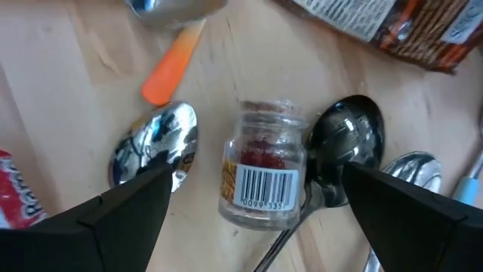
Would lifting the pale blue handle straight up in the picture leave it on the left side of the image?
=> no
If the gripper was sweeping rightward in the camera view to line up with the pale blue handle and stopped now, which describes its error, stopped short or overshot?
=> stopped short
